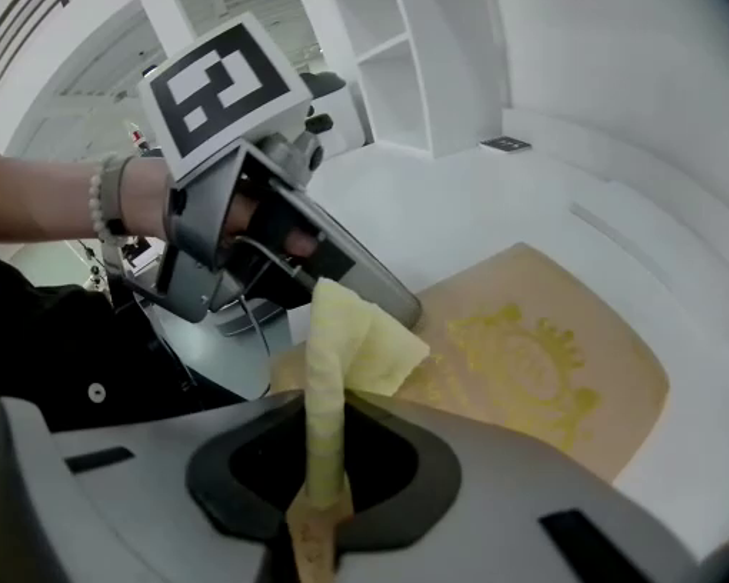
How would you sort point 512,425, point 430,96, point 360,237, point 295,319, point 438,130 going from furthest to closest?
1. point 438,130
2. point 430,96
3. point 360,237
4. point 295,319
5. point 512,425

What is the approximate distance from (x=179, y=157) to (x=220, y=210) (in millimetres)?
28

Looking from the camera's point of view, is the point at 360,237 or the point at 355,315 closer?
the point at 355,315

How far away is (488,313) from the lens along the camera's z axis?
0.13 m

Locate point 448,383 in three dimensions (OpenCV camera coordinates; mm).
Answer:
(45, 49, 109)

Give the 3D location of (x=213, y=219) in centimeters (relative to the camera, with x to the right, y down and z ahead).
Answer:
(-5.7, -2.8, 6.8)

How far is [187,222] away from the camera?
67 mm

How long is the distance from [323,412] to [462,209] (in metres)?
0.30

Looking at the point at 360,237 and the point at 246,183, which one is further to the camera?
the point at 360,237

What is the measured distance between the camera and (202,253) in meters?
0.07

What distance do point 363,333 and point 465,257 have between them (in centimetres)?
17.0

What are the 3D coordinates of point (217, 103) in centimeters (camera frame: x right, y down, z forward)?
(-5.1, -7.0, 5.3)

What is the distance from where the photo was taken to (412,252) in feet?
0.82

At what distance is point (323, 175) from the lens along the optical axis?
518 mm

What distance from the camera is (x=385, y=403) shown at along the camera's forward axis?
3.48 inches

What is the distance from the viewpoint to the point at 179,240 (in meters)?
0.07

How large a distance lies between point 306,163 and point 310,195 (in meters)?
0.37

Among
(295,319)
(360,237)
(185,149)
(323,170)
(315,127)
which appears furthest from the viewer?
(315,127)

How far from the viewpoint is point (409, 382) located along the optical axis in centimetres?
11.5

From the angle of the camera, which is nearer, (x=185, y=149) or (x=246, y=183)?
(x=185, y=149)

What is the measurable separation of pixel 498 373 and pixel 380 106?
71.6 centimetres

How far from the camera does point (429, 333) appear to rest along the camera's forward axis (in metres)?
0.13

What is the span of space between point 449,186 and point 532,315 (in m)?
0.29
